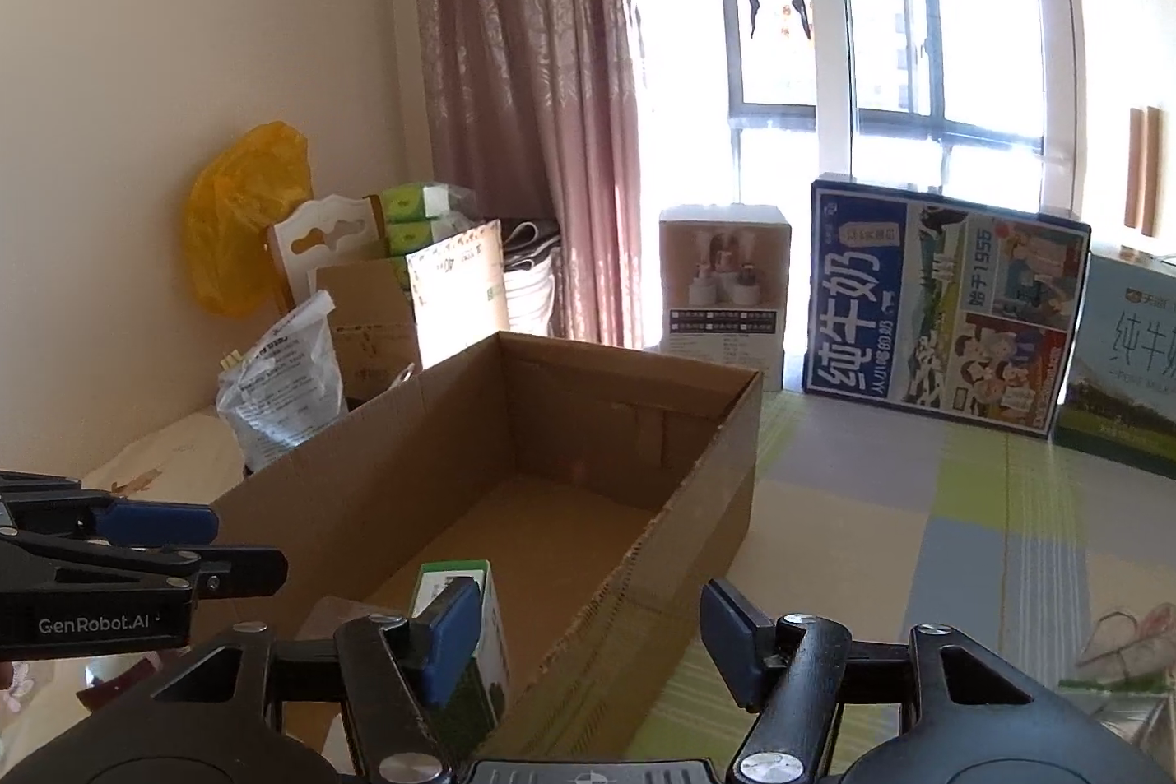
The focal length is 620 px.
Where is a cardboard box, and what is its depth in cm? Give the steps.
Location: (722, 254)
Edge pixels: (663, 296), (787, 296)
Size in the image = 787 - 663 = 124 px
Real size ≈ 12.4 cm
Depth = focal length · real size / size in the image = 620 · 12.4 / 124 = 62.0 cm
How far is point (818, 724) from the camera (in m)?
0.065
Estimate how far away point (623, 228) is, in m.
1.577
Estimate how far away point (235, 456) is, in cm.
118.0
